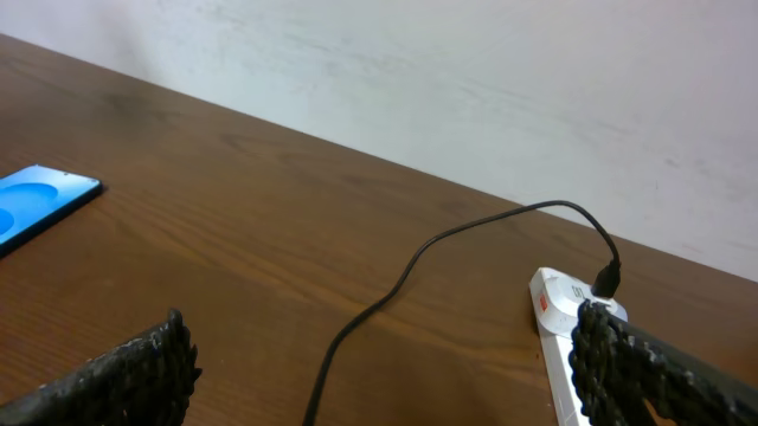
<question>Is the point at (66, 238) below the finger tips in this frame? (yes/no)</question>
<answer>no</answer>
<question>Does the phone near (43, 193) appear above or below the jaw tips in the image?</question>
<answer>above</answer>
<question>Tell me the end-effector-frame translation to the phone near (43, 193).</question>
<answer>left: 306 millimetres, then down: 59 millimetres, then forward: 250 millimetres</answer>
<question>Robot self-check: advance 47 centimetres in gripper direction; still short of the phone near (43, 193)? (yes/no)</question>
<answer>no</answer>
